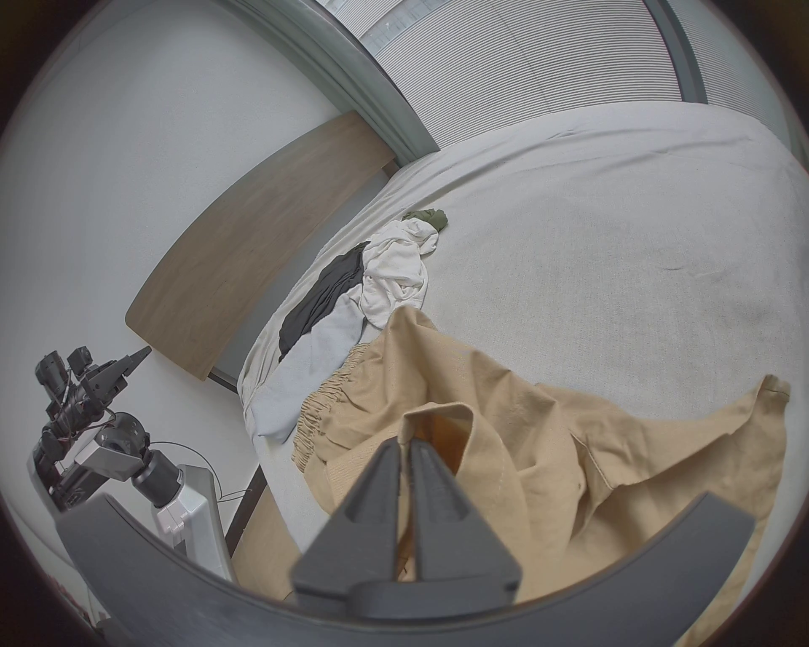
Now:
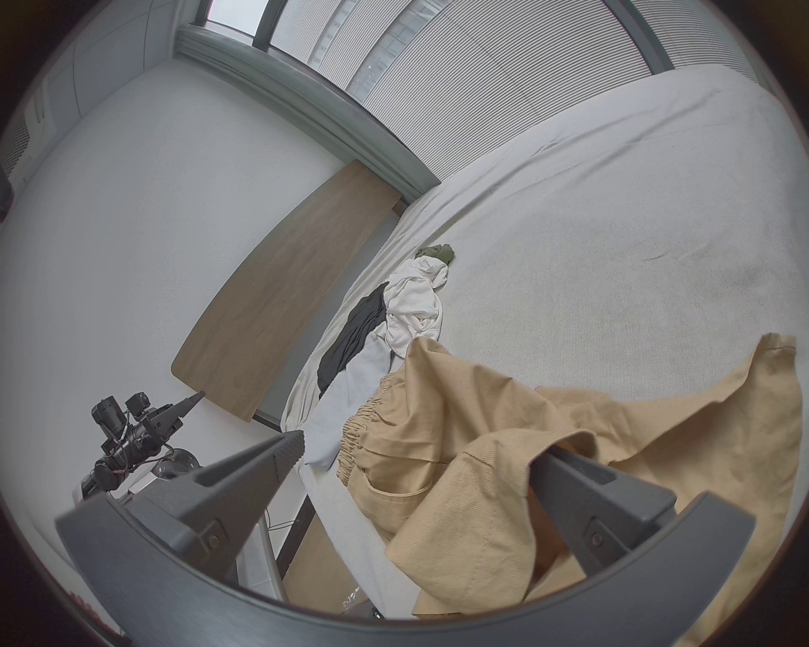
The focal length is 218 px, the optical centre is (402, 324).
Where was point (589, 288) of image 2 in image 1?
[600, 284]
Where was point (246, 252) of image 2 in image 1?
[217, 194]
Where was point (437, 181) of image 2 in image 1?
[437, 148]
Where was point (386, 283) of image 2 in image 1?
[366, 242]
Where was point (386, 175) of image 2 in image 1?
[383, 132]
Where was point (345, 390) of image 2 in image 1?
[308, 356]
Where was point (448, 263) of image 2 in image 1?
[439, 230]
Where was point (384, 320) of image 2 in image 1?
[360, 282]
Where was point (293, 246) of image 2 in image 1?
[269, 192]
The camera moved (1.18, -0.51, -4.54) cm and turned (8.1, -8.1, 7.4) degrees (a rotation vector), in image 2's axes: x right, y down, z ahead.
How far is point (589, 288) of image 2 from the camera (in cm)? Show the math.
Same point in image 1: (600, 284)
Lens distortion: too large to triangulate
Depth: about 19.5 cm
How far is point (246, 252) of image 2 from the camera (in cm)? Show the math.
Same point in image 1: (217, 194)
Lens distortion: too large to triangulate
Depth: about 84.0 cm
